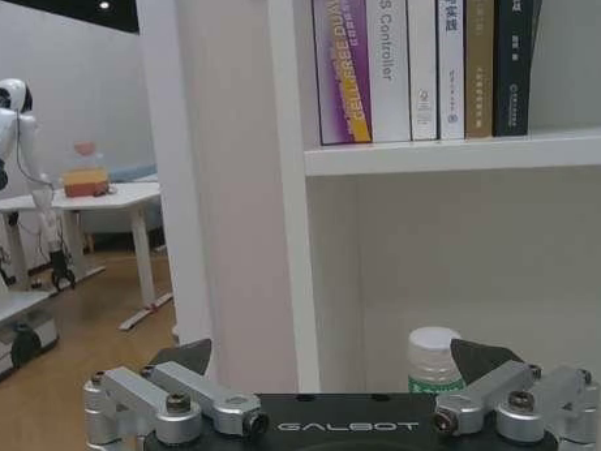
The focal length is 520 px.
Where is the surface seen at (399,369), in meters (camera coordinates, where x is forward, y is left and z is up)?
(0.646, -0.126, -0.183)

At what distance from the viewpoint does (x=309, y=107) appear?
394 millimetres

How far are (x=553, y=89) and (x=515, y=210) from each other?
134 millimetres

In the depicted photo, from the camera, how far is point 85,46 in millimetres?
4526

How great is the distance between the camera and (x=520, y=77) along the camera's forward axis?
374mm

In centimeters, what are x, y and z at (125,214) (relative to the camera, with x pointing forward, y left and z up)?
(451.0, 153.7, 9.5)

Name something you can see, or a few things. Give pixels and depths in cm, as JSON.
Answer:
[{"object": "white-capped bottle", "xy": [434, 359], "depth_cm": 36.8}]

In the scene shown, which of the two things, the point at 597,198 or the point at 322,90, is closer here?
the point at 322,90

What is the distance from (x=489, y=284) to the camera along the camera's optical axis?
596 mm

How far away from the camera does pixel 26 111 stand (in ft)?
8.74

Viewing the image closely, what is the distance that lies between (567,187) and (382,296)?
244mm

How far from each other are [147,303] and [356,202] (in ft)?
8.83

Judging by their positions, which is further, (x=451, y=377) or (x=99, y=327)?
(x=99, y=327)

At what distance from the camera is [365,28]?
0.40m

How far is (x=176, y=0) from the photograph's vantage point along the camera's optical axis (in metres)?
0.62

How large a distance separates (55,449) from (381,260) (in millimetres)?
1745

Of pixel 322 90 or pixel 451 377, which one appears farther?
pixel 322 90

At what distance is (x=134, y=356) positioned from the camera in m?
2.50
